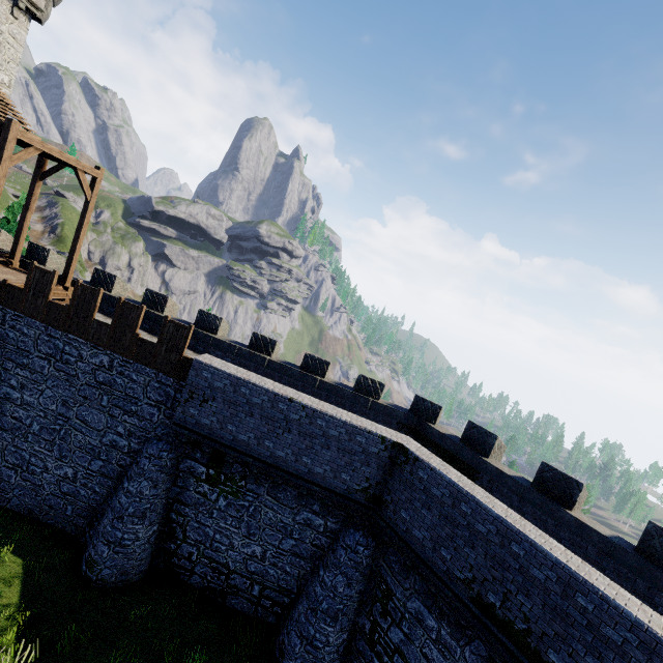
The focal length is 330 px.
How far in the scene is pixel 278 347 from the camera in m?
16.9

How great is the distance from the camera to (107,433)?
13383 millimetres

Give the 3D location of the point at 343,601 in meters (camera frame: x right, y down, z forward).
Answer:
(0.41, 9.22, 11.33)

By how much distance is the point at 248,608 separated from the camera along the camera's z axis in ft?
43.1

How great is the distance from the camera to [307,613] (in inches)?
453

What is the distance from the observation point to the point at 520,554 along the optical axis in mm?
8398

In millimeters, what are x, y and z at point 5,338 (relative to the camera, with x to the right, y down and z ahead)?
(-13375, 276, 13609)

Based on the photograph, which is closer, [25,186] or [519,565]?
[519,565]

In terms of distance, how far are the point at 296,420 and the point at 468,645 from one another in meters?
8.01

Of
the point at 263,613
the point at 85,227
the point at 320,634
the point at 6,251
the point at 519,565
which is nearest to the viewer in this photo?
the point at 519,565

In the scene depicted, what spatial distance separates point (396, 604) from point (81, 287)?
641 inches

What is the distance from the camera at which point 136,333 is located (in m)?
12.9

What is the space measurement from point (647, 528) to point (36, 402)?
2202 centimetres

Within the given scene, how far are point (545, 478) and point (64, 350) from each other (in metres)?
19.0

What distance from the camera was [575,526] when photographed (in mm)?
10781

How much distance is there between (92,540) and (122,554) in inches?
58.2

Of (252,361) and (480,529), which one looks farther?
(252,361)

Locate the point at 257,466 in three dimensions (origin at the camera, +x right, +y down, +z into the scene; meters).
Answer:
(-2.75, 5.03, 12.33)

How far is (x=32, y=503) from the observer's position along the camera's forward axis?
45.7 feet

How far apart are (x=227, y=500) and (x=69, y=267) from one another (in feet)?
43.7

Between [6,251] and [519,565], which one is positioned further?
[6,251]

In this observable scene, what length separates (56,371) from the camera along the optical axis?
1346cm

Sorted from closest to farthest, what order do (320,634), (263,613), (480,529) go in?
(480,529) < (320,634) < (263,613)
